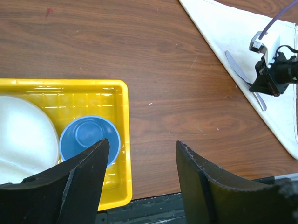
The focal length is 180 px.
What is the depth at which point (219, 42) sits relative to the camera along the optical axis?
512mm

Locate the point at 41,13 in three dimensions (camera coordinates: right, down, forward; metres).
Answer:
(-0.221, -0.198, 0.358)

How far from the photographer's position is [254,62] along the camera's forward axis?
0.559m

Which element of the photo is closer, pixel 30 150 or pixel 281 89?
pixel 30 150

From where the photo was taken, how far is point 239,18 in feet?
1.765

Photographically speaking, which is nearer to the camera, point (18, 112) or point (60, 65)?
point (18, 112)

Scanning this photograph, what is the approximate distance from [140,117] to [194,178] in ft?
1.140

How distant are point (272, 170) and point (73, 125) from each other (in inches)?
24.74

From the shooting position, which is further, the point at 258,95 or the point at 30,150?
the point at 258,95

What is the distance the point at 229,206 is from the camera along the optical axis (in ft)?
0.171

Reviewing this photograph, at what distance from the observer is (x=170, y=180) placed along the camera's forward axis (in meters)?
0.461

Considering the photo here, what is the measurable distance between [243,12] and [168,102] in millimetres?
373

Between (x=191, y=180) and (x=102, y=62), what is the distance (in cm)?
36.4

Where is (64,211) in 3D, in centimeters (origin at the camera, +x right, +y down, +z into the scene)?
(-3.5, 3.9, 7.2)

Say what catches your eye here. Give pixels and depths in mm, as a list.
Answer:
- tray (127, 163): 357 mm
- plate (18, 135): 328 mm
- cup (88, 135): 385 mm
- table (140, 60): 430 mm

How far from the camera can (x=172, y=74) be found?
461mm

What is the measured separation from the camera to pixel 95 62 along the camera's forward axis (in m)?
0.395

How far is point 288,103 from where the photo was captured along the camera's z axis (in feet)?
2.029
